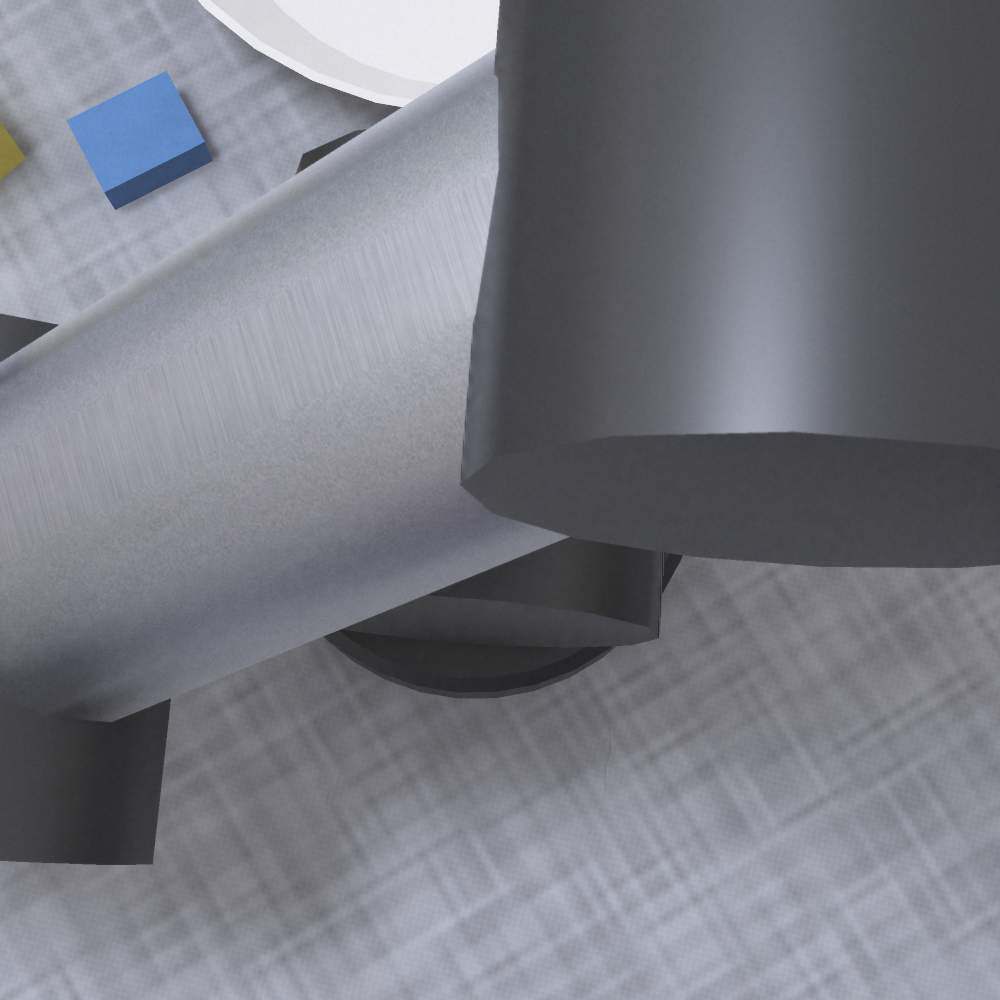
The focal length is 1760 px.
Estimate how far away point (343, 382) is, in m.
0.28
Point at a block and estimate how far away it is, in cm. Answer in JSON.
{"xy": [140, 140], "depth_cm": 57.0}
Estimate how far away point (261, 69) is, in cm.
59.2
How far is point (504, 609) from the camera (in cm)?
41.2
